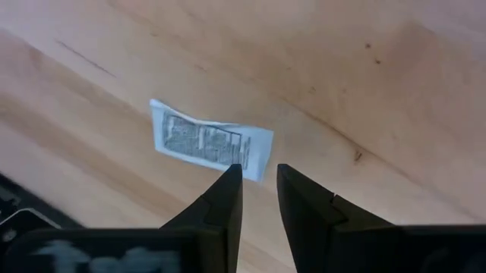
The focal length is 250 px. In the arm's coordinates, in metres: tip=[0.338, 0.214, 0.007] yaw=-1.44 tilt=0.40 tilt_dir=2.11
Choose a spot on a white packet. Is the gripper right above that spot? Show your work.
White packet: at (213, 144)
Going straight down, the gripper lands at: (273, 163)
Gap right in the picture: about -0.031 m
Gap up in the picture: about 0.005 m
Picture right, in the arm's axes = (cos(yaw), sin(yaw)) = (cos(-1.44), sin(-1.44)) = (0.130, -0.991)
Picture up, in the arm's axes = (-sin(yaw), cos(yaw)) = (0.991, 0.130)
Move = gap right * picture right + gap up * picture up = -0.031 * (0.130, -0.991) + 0.005 * (0.991, 0.130) = (0.001, 0.031) m
Target = tip + move = (0.338, 0.214) + (0.001, 0.031) = (0.339, 0.245) m
Length of the move = sqrt(0.001^2 + 0.031^2) = 0.031 m
Lined up (within 0.02 m)? 0.031 >= 0.02, so no
